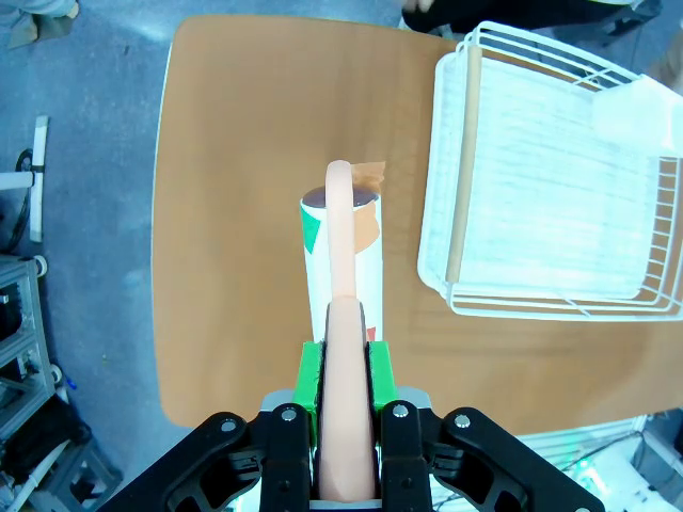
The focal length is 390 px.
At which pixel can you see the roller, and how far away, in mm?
[339,251], 158 mm

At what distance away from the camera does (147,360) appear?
4.249ft

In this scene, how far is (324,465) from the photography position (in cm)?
9.5

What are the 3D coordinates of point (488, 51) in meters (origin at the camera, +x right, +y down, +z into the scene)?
(0.198, -0.282, 0.441)

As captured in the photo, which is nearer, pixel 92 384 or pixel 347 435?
pixel 347 435

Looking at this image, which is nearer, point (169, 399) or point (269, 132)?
point (269, 132)

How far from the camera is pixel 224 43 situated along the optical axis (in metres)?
0.423

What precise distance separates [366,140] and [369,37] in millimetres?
136

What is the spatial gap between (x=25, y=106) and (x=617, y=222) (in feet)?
6.074

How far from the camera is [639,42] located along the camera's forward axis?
122.5 centimetres

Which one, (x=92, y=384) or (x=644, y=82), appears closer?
(x=644, y=82)

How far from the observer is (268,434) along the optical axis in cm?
9.6

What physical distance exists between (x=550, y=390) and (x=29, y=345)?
1.654 metres

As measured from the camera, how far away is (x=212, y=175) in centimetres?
45.8

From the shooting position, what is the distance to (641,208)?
504mm

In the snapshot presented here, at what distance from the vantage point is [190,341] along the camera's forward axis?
0.501 meters

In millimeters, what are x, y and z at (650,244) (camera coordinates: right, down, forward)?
(538, -30, 520)

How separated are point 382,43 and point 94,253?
1236 mm
